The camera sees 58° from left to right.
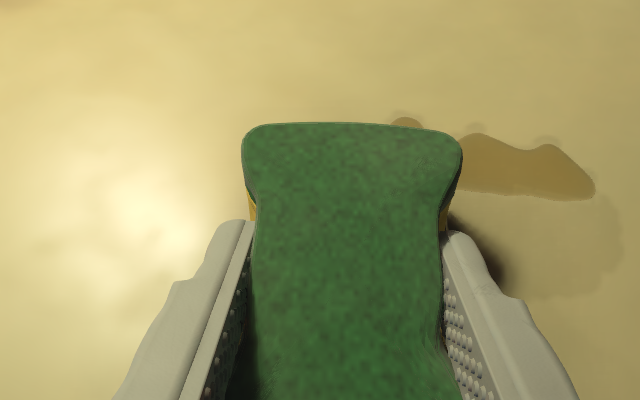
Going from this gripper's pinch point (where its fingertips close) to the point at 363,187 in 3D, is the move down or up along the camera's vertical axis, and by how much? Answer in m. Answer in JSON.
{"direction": "up", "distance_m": 0.018}

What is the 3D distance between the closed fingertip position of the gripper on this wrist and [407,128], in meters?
0.041

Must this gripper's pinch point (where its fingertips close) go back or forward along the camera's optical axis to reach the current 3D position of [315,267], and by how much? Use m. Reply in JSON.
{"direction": "back", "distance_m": 0.025}

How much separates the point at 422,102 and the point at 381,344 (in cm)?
11.9

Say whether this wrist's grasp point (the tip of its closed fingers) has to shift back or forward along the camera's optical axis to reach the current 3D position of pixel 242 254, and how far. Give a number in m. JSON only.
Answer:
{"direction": "back", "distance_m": 0.024}

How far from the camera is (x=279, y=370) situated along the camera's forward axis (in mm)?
128

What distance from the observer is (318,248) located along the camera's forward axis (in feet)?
0.479

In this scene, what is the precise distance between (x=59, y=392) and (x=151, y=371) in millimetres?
72

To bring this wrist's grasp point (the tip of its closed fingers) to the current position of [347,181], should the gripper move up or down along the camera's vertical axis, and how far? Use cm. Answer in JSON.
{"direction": "up", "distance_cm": 2.0}

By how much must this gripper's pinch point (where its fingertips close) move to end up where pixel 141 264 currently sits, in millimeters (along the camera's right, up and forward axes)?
(-61, -5, 11)

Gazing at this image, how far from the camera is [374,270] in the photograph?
14.3 centimetres

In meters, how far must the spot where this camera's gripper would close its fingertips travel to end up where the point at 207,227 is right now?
0.048

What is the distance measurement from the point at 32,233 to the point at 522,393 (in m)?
0.153

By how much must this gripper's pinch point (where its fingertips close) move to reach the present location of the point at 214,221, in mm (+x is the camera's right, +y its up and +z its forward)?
(-41, 8, 21)

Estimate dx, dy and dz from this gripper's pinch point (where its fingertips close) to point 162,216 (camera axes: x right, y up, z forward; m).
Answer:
(-0.058, 0.010, 0.022)

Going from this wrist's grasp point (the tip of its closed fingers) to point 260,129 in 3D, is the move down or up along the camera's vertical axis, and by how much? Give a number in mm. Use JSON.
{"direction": "up", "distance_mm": 36}

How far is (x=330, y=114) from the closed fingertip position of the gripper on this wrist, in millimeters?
70

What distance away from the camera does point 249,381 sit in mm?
126

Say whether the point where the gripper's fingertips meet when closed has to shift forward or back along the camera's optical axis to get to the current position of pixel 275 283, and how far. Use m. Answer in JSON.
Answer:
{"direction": "back", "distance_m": 0.027}

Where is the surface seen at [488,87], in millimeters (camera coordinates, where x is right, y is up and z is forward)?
(67, 45, 231)
